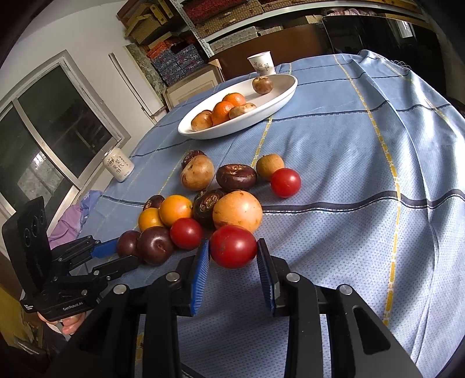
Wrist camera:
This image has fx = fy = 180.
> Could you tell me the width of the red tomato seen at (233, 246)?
31 mm
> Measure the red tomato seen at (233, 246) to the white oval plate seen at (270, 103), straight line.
206 mm
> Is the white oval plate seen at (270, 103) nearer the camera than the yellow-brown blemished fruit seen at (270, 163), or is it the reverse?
the yellow-brown blemished fruit
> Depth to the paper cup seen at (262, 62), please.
404 mm
